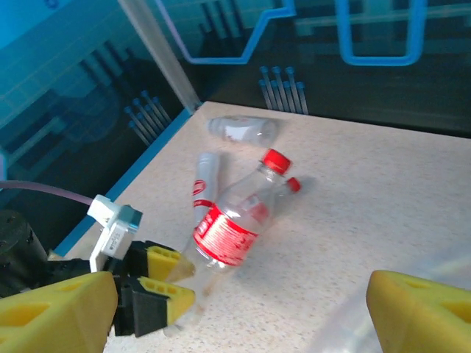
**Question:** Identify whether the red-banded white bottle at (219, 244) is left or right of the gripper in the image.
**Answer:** Left.

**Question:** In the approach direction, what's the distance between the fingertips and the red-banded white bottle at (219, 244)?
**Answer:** About 6.7 inches.

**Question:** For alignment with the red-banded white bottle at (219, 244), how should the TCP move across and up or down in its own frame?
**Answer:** Left 0.8 inches, down 4.7 inches.

